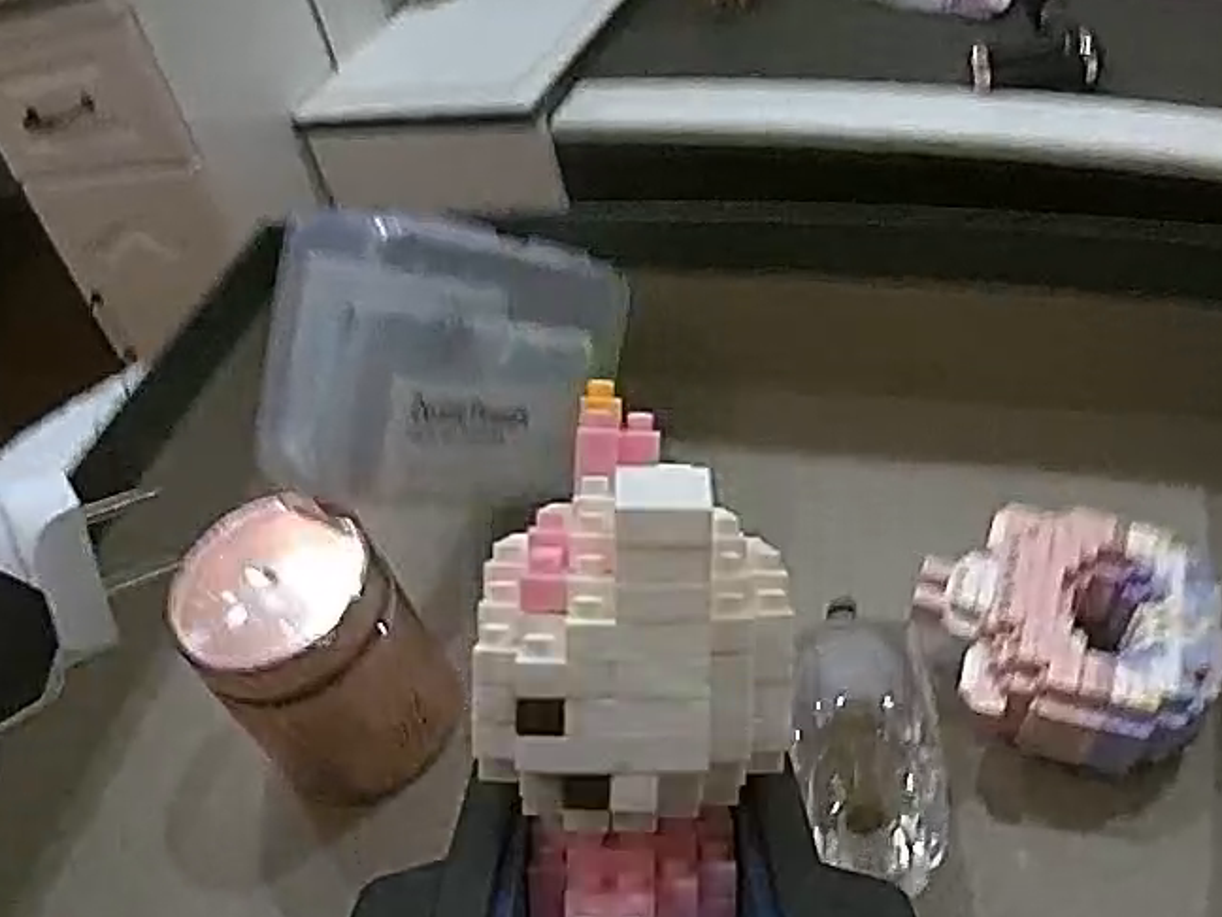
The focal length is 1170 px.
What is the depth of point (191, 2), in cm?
102.7
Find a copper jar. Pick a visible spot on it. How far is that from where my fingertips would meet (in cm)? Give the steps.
Where the fingertips would meet: at (632, 814), depth ~ 12.9 cm
Copper jar: at (283, 610), depth ~ 21.8 cm
Forward = object depth - fingertip depth = 21.8 - 12.9 = 8.9 cm
Right of the fingertips ~ -6.7 cm
Down from the fingertips ~ -1.4 cm
Distance = sqrt(forward**2 + right**2 + down**2) = sqrt(8.9**2 + (-6.7)**2 + (-1.4)**2) = 11.2 cm
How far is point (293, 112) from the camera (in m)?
1.20
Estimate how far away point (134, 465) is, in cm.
28.4
